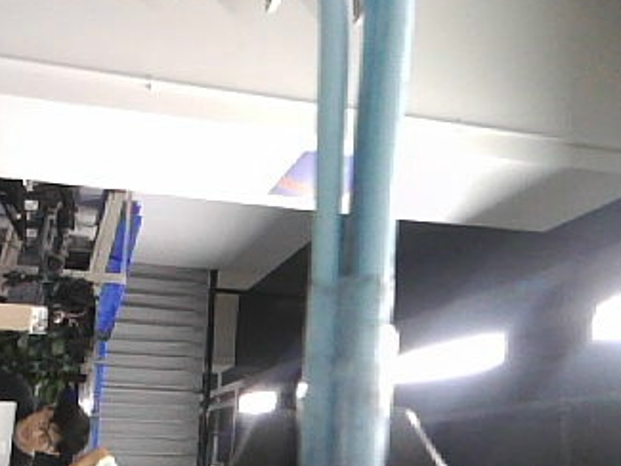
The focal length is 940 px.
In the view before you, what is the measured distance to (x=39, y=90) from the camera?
305.1 centimetres

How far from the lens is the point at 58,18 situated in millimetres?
3118

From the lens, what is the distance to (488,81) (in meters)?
2.911

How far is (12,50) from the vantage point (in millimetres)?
3052

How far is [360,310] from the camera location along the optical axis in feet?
0.230

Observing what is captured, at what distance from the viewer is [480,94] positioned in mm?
2882

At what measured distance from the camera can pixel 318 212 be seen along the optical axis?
95 mm

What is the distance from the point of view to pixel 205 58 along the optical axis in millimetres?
2692

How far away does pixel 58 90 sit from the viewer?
306.5 centimetres

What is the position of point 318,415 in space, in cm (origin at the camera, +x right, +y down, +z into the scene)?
(0.1, 1.9, 9.6)

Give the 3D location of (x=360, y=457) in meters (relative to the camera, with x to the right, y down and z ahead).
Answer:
(0.005, 0.023, 0.095)
